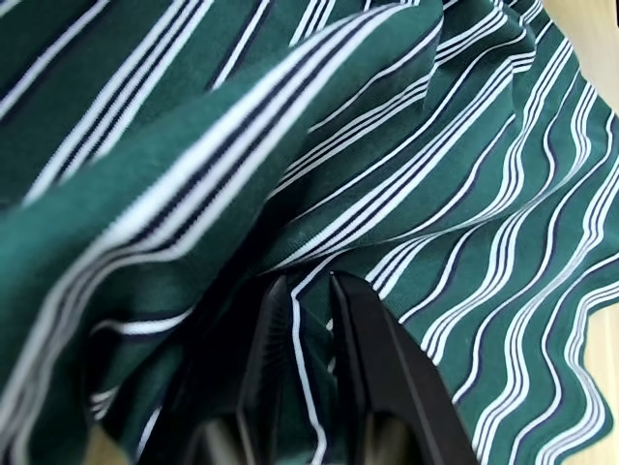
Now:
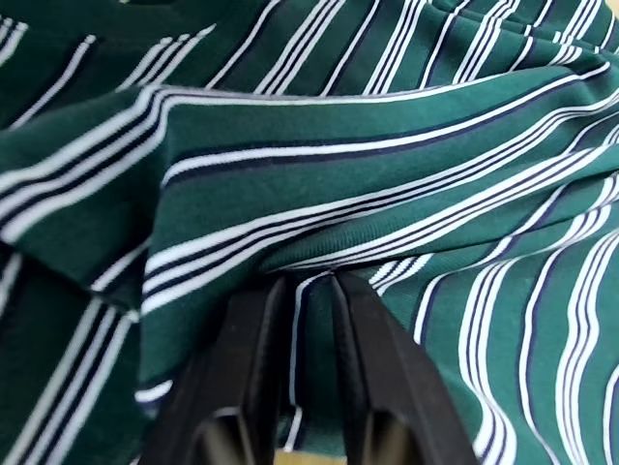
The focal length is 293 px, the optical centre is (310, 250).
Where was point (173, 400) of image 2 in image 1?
on the gripper
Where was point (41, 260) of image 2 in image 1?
moved
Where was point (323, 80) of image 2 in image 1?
out of view
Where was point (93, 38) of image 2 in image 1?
out of view
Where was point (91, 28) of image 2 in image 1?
out of view
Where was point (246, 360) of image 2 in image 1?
on the gripper
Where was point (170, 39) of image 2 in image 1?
out of view
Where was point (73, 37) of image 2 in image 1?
out of view
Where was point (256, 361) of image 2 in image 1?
on the gripper
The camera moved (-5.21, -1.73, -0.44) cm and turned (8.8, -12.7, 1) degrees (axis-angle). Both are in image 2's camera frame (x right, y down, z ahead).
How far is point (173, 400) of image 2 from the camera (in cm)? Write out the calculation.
Same point in image 1: it moves with the camera, so can't triangulate
Depth by eye ≈ 5.6 cm
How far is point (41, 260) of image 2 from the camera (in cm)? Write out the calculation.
Same point in image 1: it moved, so can't triangulate
Depth by eye ≈ 7.2 cm
